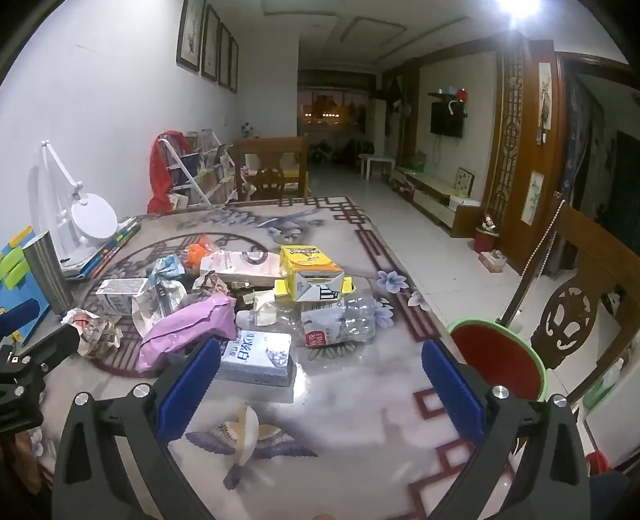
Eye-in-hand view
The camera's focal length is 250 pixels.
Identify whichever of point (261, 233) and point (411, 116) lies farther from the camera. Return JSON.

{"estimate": "point (411, 116)"}

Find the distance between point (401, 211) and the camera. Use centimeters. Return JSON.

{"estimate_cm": 297}

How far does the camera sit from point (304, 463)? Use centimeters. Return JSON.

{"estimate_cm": 17}

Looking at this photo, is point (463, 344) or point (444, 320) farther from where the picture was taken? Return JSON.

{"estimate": "point (444, 320)"}

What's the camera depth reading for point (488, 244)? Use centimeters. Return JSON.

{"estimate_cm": 199}

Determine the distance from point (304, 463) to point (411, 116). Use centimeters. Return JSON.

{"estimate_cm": 449}

